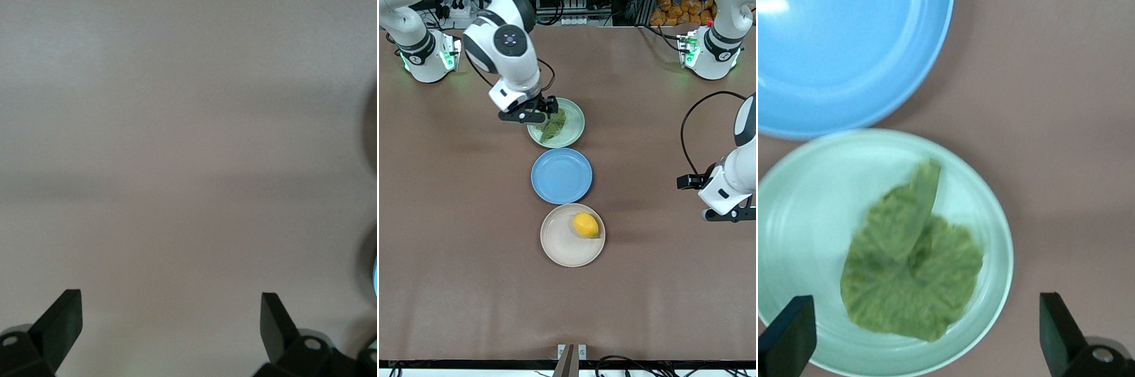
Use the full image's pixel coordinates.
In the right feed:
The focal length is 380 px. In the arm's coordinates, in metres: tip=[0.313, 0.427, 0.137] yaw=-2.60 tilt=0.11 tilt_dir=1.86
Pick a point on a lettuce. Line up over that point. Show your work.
Lettuce: at (911, 263)
Going straight down, the gripper lands at: (942, 204)
Gap right in the image ~ -0.023 m
Gap up in the image ~ -0.046 m
Image right, in the arm's axes = (cos(yaw), sin(yaw)) = (cos(-2.60), sin(-2.60)) = (-0.857, -0.516)
Image up, in the arm's axes = (-sin(yaw), cos(yaw)) = (0.516, -0.857)
Move = gap right * image right + gap up * image up = -0.023 * (-0.857, -0.516) + (-0.046) * (0.516, -0.857) = (-0.004, 0.051) m
New position = tip + move = (0.313, 0.427) + (-0.004, 0.051) = (0.309, 0.478) m
Distance to move = sqrt((-0.004)**2 + 0.051**2) = 0.051 m
Lined up already (within 0.02 m)? 0.051 >= 0.02, so no
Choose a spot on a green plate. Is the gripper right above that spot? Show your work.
Green plate: at (775, 229)
Going straight down, the gripper lands at: (942, 204)
Gap right in the image ~ -0.128 m
Gap up in the image ~ -0.021 m
Image right, in the arm's axes = (cos(yaw), sin(yaw)) = (cos(-2.60), sin(-2.60)) = (-0.857, -0.516)
Image up, in the arm's axes = (-sin(yaw), cos(yaw)) = (0.516, -0.857)
Move = gap right * image right + gap up * image up = -0.128 * (-0.857, -0.516) + (-0.021) * (0.516, -0.857) = (0.099, 0.084) m
New position = tip + move = (0.313, 0.427) + (0.099, 0.084) = (0.412, 0.511) m
Distance to move = sqrt(0.099**2 + 0.084**2) = 0.130 m
Lined up (within 0.02 m)? 0.130 >= 0.02, so no
